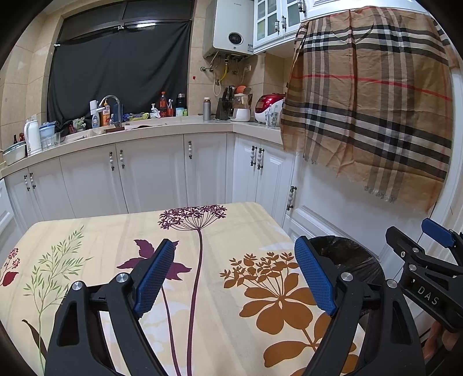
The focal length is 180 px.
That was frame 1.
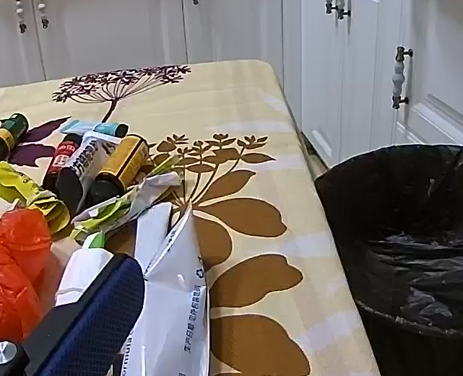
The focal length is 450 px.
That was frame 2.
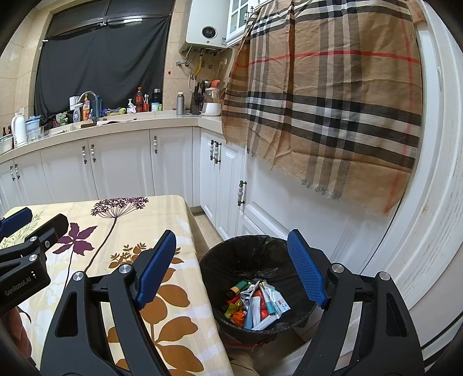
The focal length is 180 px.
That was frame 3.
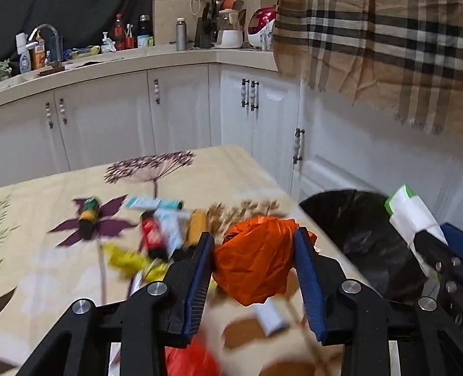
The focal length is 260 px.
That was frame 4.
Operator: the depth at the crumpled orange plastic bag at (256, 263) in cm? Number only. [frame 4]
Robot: 10.9
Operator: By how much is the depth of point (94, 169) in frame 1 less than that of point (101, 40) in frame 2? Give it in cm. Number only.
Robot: 35.1
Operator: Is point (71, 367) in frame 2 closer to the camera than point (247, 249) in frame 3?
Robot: Yes
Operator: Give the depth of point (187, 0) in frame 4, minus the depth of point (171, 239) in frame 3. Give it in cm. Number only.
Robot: 124.2
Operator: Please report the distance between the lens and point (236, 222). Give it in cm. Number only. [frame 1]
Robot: 39.9
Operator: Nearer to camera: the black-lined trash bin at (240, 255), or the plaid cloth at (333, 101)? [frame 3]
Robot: plaid cloth
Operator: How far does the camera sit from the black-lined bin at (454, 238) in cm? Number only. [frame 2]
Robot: 46.8
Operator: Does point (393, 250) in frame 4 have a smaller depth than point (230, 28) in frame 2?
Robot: Yes
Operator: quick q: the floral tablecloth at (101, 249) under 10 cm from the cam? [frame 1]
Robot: No
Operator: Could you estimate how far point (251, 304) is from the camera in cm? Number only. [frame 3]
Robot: 34.0
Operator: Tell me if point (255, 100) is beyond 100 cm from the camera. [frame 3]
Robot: No
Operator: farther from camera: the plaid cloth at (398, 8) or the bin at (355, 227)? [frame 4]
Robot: bin
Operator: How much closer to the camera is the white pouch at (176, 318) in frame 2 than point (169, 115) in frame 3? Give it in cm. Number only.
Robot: 128.3
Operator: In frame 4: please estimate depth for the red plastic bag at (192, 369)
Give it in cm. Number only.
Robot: 13.1
